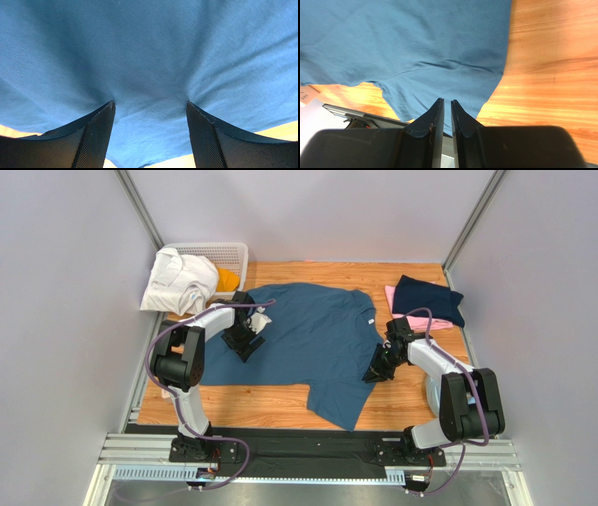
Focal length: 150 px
how far do the fingers have to go forward to get to the shirt @ x=150, y=52
[cm] 0.9 cm
